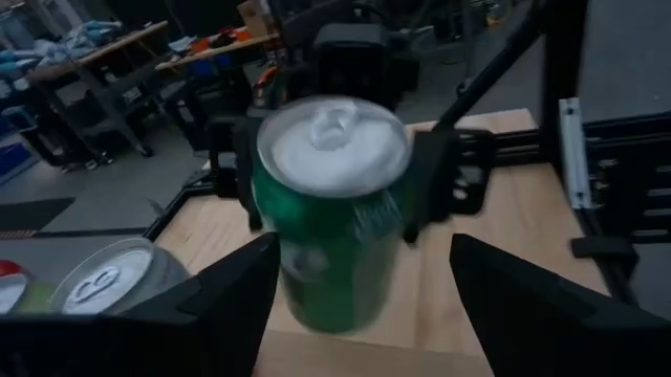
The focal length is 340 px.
[INFO] the green can depth along approach from the gripper tips: 1 cm
[INFO] the green can horizontal side vs hand: left
